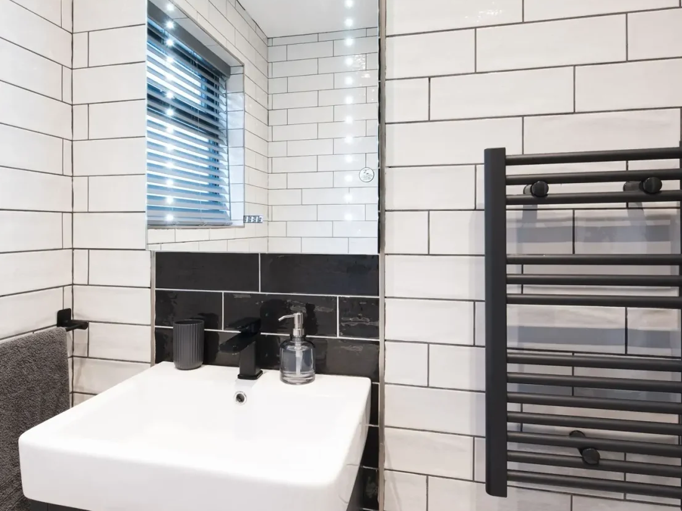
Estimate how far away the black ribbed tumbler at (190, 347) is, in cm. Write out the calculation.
Opposite edges: (188, 319), (188, 370)
Actual size ≈ 12.3 cm
Size in the image = 370 − 319 = 51 px
Focal length ≈ 460 px
Distance = focal length × actual size ÷ size in the image = 460 × 12.3 ÷ 51 = 110.9 cm
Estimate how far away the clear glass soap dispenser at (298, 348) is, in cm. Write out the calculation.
Opposite edges: (294, 312), (298, 384)
Actual size ≈ 16.0 cm
Size in the image = √((298 − 294)² + (384 − 312)²) = 72 px
Distance = focal length × actual size ÷ size in the image = 460 × 16.0 ÷ 72 = 102.2 cm
